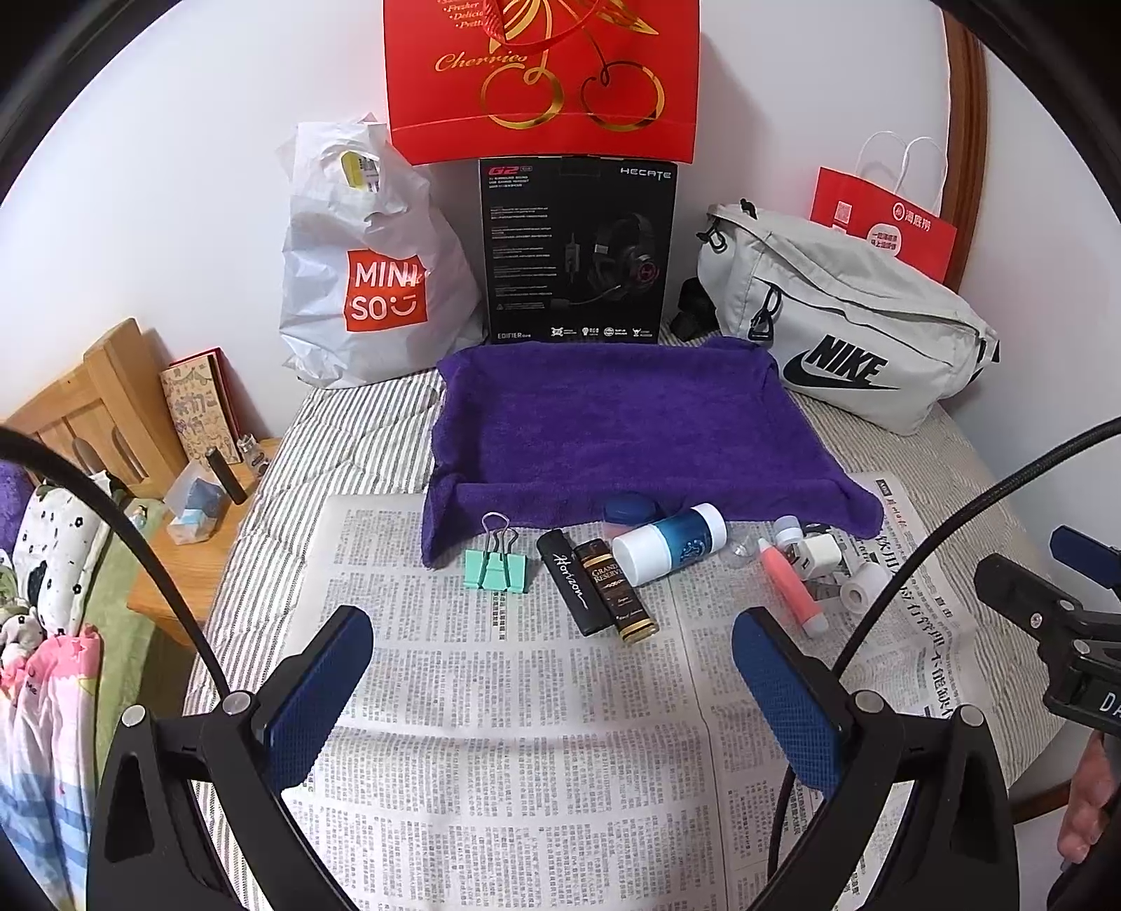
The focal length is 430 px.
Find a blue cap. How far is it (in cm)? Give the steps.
Position in the image: (632, 510)
Opposite edges: (603, 509), (658, 509)
Span in the image = 658 − 603 = 55 px
Actual span ≈ 3.9 cm
Distance = focal length × actual span ÷ span in the image = 430 × 3.9 ÷ 55 = 30.5 cm
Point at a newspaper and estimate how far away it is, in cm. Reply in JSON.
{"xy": [504, 757], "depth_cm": 20.4}
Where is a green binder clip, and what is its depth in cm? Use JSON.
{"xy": [488, 570], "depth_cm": 28.2}
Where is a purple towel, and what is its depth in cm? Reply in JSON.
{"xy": [543, 432], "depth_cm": 38.9}
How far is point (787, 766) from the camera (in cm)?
18.7
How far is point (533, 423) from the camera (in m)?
0.398
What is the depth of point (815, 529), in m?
0.313
